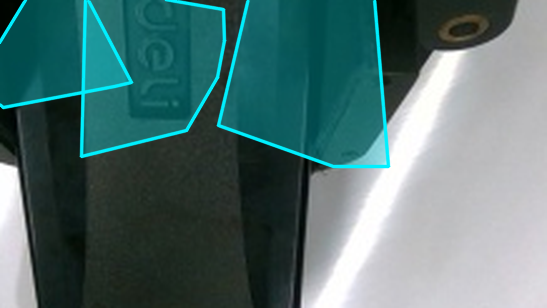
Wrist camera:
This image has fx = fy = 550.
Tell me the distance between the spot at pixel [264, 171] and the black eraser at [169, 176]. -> 1.5 cm
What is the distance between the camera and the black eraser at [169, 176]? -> 8.2 cm
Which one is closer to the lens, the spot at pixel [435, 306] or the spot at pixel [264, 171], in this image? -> the spot at pixel [264, 171]
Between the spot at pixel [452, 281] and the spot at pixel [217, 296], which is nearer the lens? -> the spot at pixel [217, 296]
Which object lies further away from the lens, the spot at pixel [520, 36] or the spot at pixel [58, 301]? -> the spot at pixel [520, 36]
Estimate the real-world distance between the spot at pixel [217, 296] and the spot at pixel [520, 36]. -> 8.2 cm
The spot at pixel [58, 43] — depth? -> 7.4 cm
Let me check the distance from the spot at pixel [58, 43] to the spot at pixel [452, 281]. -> 10.8 cm
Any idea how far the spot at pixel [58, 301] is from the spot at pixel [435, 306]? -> 9.3 cm
